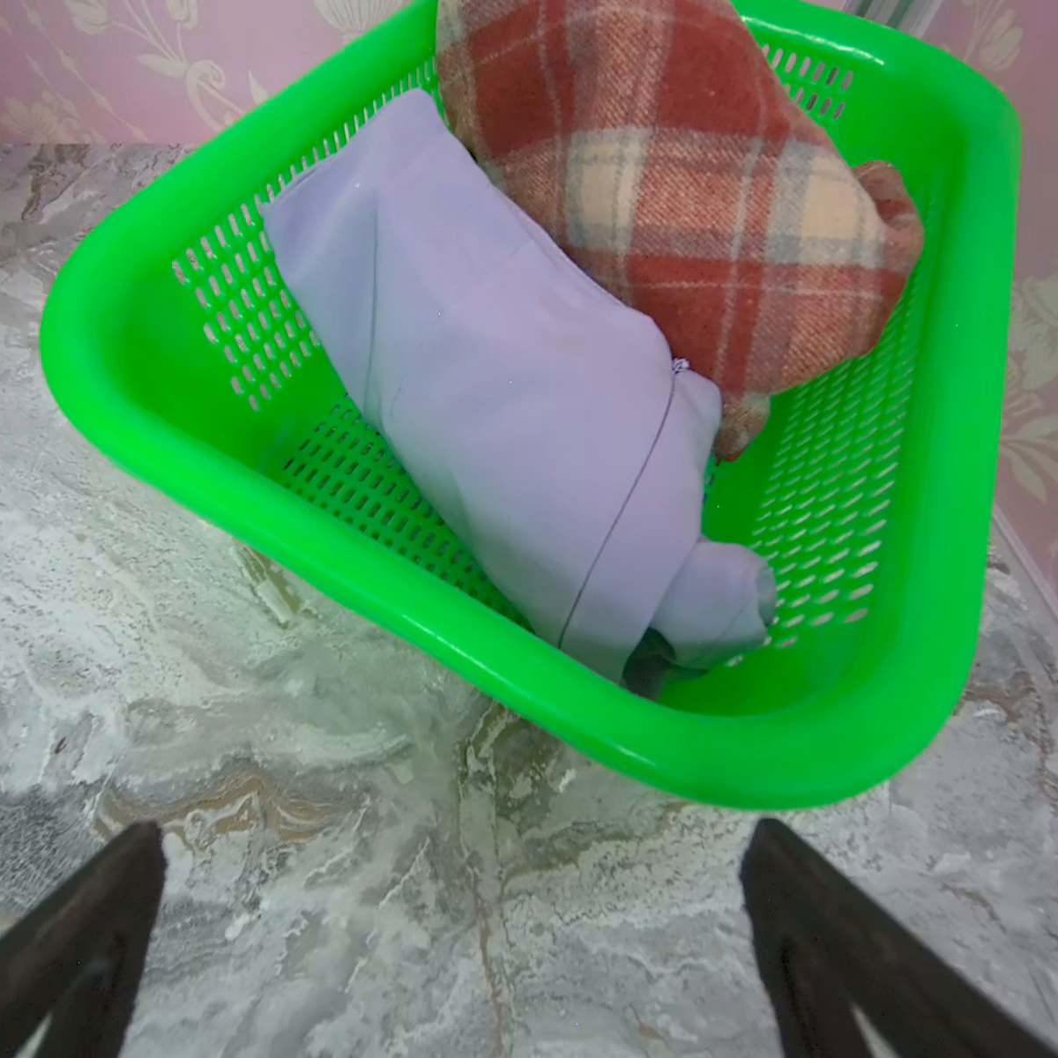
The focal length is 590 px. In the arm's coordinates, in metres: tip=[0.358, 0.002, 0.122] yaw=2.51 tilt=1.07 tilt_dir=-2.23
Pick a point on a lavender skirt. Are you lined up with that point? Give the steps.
Lavender skirt: pixel (496, 368)
Going straight down, the gripper lands at: (428, 908)
Gap right in the picture ≈ 0.017 m
Gap up in the picture ≈ 0.134 m
Picture right, in the arm's axes = (cos(yaw), sin(yaw)) = (cos(2.51), sin(2.51)) = (-0.807, 0.590)
Picture up, in the arm's axes = (-sin(yaw), cos(yaw)) = (-0.590, -0.807)
Move = gap right × picture right + gap up × picture up = 0.017 × (-0.807, 0.590) + 0.134 × (-0.590, -0.807) = (-0.093, -0.098) m
Goal = tip + move = (0.358, 0.002) + (-0.093, -0.098) = (0.265, -0.096) m
Length of the move = √((-0.093)² + (-0.098)²) = 0.135 m
Lined up (within 0.02 m)? 0.135 ≥ 0.02, so no
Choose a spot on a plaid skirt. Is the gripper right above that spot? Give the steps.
Plaid skirt: pixel (677, 182)
Going straight down, the gripper lands at: (428, 908)
Gap right in the picture ≈ 0.091 m
Gap up in the picture ≈ 0.224 m
Picture right, in the arm's axes = (cos(yaw), sin(yaw)) = (cos(2.51), sin(2.51)) = (-0.807, 0.590)
Picture up, in the arm's axes = (-sin(yaw), cos(yaw)) = (-0.590, -0.807)
Move = gap right × picture right + gap up × picture up = 0.091 × (-0.807, 0.590) + 0.224 × (-0.590, -0.807) = (-0.206, -0.127) m
Goal = tip + move = (0.358, 0.002) + (-0.206, -0.127) = (0.152, -0.125) m
Length of the move = √((-0.206)² + (-0.127)²) = 0.242 m
Lined up (within 0.02 m)? 0.242 ≥ 0.02, so no
